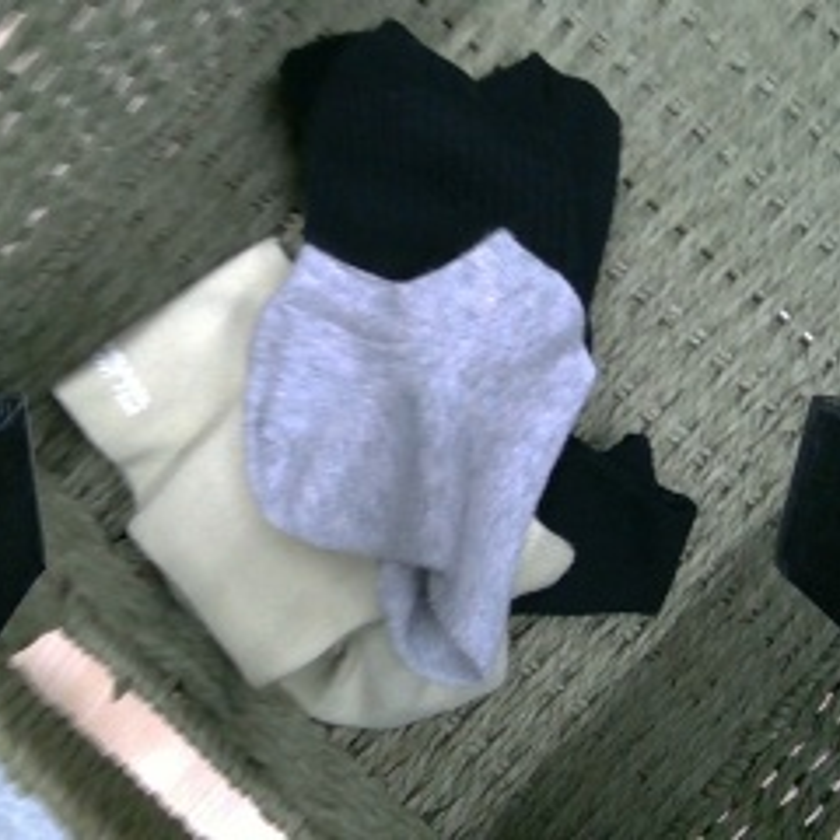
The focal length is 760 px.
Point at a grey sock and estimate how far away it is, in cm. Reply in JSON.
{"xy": [421, 376], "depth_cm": 16.6}
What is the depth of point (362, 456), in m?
0.18
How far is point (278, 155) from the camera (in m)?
0.23
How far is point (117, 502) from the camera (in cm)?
22.9
